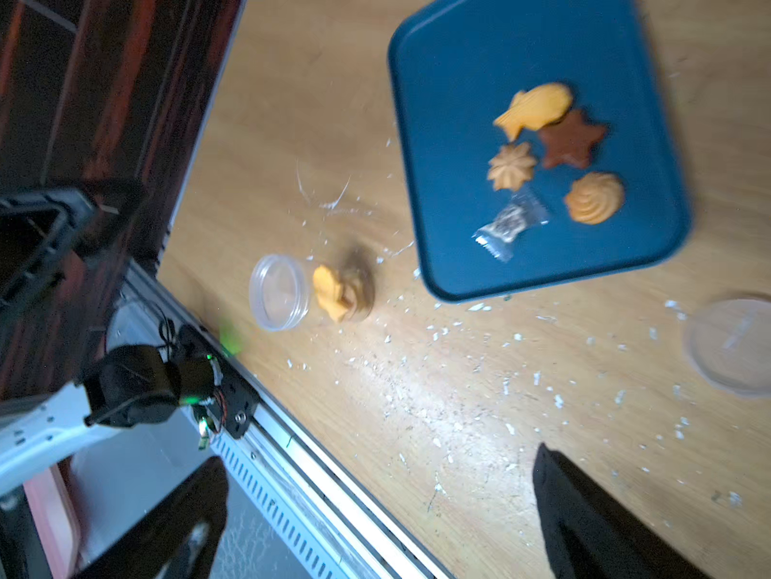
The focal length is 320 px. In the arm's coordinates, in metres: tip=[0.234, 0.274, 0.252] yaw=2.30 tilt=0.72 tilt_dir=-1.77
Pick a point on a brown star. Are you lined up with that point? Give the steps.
Brown star: at (569, 137)
Where the gripper would land if lowered vertically: (497, 368)
Gap right in the image: about 0.067 m
Gap up in the image: about 0.189 m
Image right, in the arm's axes = (cos(yaw), sin(yaw)) = (cos(2.30), sin(2.30)) = (-0.666, 0.746)
Image up, in the arm's axes = (-sin(yaw), cos(yaw)) = (-0.746, -0.666)
Move = gap right * image right + gap up * image up = 0.067 * (-0.666, 0.746) + 0.189 * (-0.746, -0.666) = (-0.186, -0.076) m
Target = tip + move = (0.234, 0.274) + (-0.186, -0.076) = (0.048, 0.198) m
Length of the move = sqrt((-0.186)^2 + (-0.076)^2) = 0.201 m
Lined up (within 0.02 m)? 0.201 >= 0.02, so no
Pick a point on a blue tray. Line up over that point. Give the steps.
Blue tray: at (473, 51)
Where the gripper would land if lowered vertically: (497, 368)
Gap right in the image: about -0.014 m
Gap up in the image: about 0.302 m
Image right, in the arm's axes = (cos(yaw), sin(yaw)) = (cos(2.30), sin(2.30)) = (-0.666, 0.746)
Image up, in the arm's axes = (-sin(yaw), cos(yaw)) = (-0.746, -0.666)
Move = gap right * image right + gap up * image up = -0.014 * (-0.666, 0.746) + 0.302 * (-0.746, -0.666) = (-0.216, -0.212) m
Target = tip + move = (0.234, 0.274) + (-0.216, -0.212) = (0.018, 0.062) m
Length of the move = sqrt((-0.216)^2 + (-0.212)^2) = 0.303 m
Lined up to begin with (within 0.02 m)? 0.303 >= 0.02, so no
